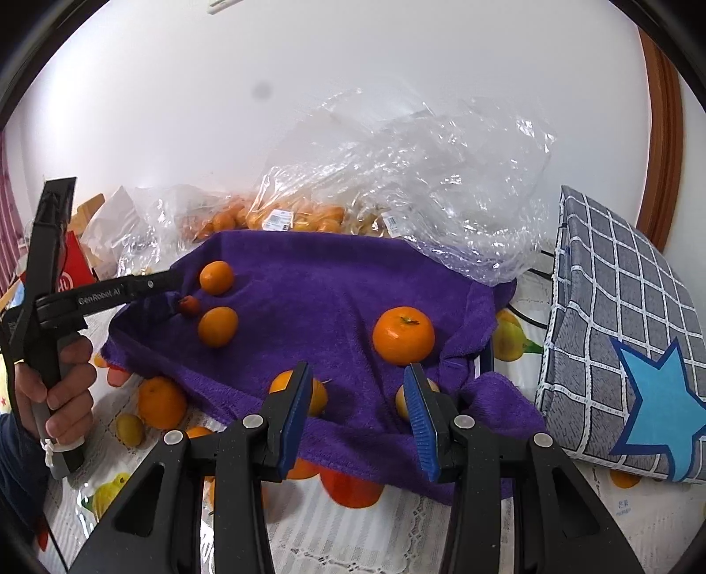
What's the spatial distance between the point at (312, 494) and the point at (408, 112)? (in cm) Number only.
46
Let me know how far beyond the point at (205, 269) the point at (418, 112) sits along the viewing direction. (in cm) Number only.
7
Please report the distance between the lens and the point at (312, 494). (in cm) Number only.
12
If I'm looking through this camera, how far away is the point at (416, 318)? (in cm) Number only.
18
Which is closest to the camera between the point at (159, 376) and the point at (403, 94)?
point at (159, 376)
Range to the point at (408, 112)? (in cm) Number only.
34
